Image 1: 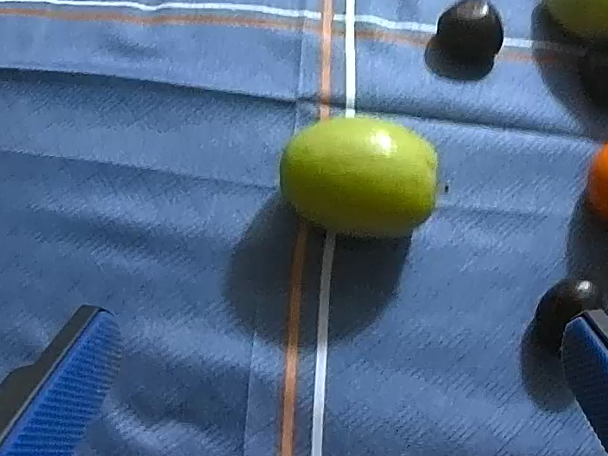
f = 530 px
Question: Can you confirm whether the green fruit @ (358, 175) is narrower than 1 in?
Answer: nope

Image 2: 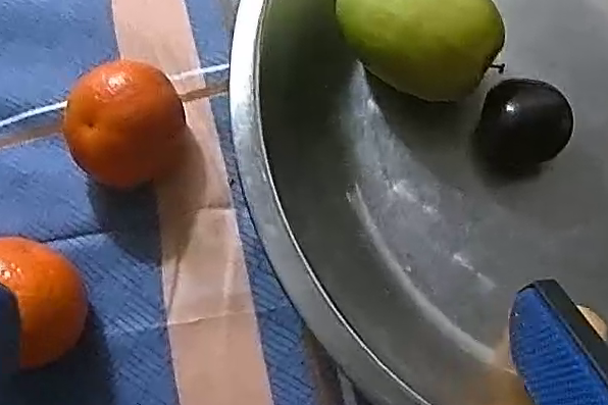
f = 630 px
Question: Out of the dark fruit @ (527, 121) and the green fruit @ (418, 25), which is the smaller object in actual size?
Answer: the dark fruit

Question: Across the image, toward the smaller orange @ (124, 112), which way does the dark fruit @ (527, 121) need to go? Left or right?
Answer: left

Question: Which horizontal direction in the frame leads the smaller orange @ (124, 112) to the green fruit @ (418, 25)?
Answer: right

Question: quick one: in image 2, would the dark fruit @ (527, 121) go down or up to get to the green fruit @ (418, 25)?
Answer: up

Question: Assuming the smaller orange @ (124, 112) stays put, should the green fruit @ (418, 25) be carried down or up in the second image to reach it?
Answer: down

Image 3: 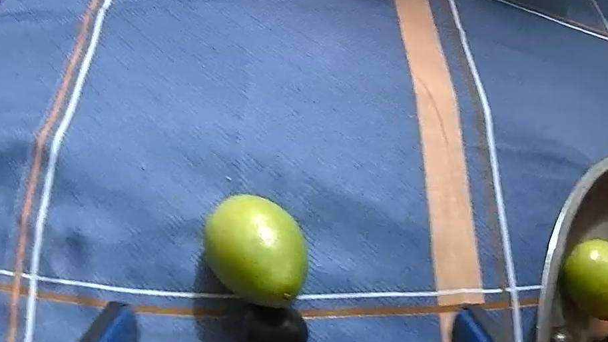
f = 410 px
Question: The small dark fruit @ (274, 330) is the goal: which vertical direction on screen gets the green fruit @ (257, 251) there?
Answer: down

